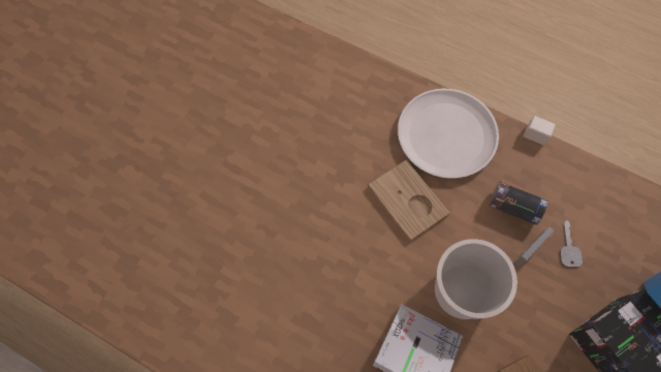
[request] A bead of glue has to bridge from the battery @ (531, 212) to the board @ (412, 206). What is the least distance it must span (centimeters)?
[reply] 5 centimeters
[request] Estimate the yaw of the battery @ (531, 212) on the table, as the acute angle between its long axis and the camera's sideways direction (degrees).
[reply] 24 degrees
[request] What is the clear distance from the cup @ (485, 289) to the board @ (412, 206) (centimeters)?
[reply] 5 centimeters
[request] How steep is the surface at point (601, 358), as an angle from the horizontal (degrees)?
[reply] 90 degrees
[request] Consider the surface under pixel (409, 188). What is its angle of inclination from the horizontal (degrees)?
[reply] 0 degrees
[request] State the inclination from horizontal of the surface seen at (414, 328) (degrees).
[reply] 25 degrees
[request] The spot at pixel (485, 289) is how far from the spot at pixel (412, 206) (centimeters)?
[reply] 13 centimeters
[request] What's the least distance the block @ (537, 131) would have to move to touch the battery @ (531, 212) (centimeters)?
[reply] 8 centimeters
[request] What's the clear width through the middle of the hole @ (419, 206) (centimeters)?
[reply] 3 centimeters
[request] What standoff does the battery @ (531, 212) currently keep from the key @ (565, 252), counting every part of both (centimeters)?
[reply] 3 centimeters
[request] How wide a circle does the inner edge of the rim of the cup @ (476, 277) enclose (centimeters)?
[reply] 8 centimeters
